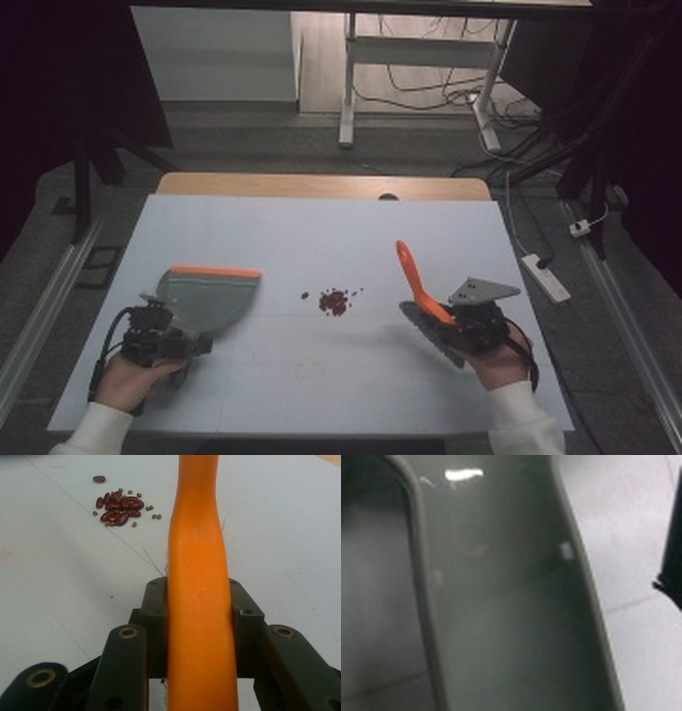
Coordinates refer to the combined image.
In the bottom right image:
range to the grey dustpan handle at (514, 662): 3.6in
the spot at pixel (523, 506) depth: 3.9in
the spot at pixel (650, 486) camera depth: 5.4in
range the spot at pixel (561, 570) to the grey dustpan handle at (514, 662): 0.7in
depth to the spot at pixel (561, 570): 3.8in
